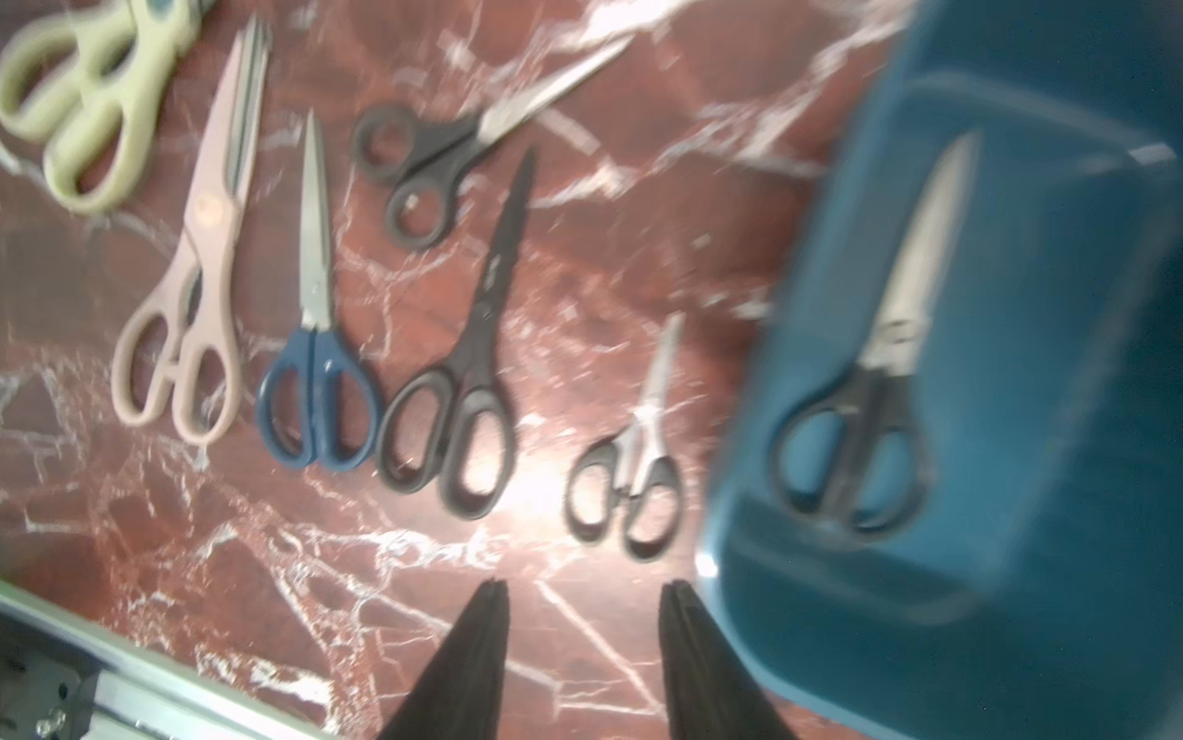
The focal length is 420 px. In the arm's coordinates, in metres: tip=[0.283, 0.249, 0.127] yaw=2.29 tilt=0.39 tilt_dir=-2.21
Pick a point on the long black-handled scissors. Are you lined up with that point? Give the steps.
Long black-handled scissors: pixel (869, 399)
Going straight down, the gripper lands at: (604, 452)
Offset right in the image ~ 0.118 m
Offset up in the image ~ 0.030 m
Image right, in the arm's axes = (cos(yaw), sin(yaw)) = (cos(2.29), sin(2.29)) = (-0.659, 0.752)
Image up, in the arm's axes = (-sin(yaw), cos(yaw)) = (-0.752, -0.659)
Move = offset right * image right + offset up * image up = 0.118 * (-0.659, 0.752) + 0.030 * (-0.752, -0.659) = (-0.100, 0.069) m
New position = tip + move = (0.283, 0.249) + (-0.100, 0.069) = (0.183, 0.318) m
Length of the move = sqrt((-0.100)**2 + 0.069**2) = 0.121 m
Lined up (within 0.02 m)? 0.121 >= 0.02, so no
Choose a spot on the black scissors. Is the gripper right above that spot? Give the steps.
Black scissors: pixel (462, 381)
Going straight down, the gripper lands at: (604, 452)
Offset right in the image ~ -0.074 m
Offset up in the image ~ 0.033 m
Image right, in the arm's axes = (cos(yaw), sin(yaw)) = (cos(2.29), sin(2.29)) = (-0.659, 0.752)
Image up, in the arm's axes = (-sin(yaw), cos(yaw)) = (-0.752, -0.659)
Move = offset right * image right + offset up * image up = -0.074 * (-0.659, 0.752) + 0.033 * (-0.752, -0.659) = (0.024, -0.077) m
New position = tip + move = (0.283, 0.249) + (0.024, -0.077) = (0.307, 0.172) m
Length of the move = sqrt(0.024**2 + (-0.077)**2) = 0.081 m
Lined up (within 0.02 m)? 0.081 >= 0.02, so no
